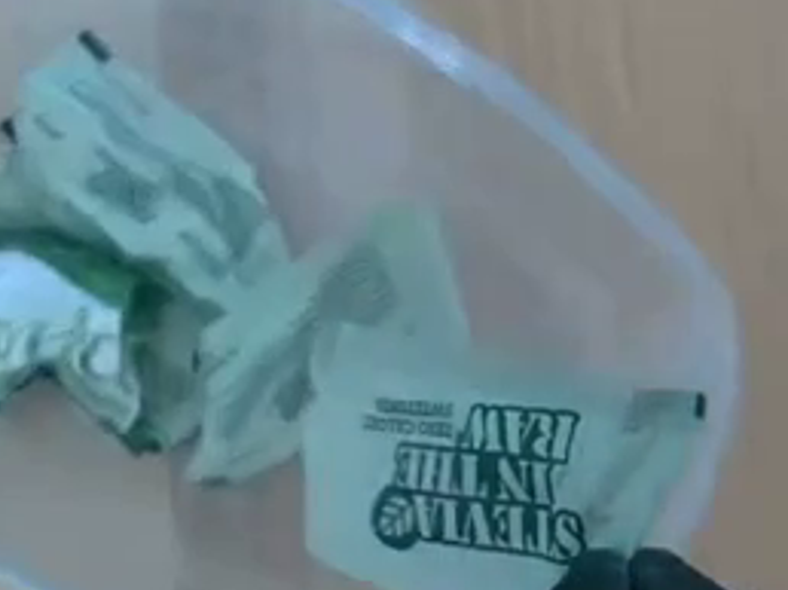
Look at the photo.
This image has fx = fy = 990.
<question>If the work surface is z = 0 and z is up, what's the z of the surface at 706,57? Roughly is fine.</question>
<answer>Its height is 0in.</answer>
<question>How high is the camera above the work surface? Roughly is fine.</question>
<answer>It's 8in up.</answer>
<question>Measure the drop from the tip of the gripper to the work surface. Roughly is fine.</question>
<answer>The tips are 3in up.</answer>
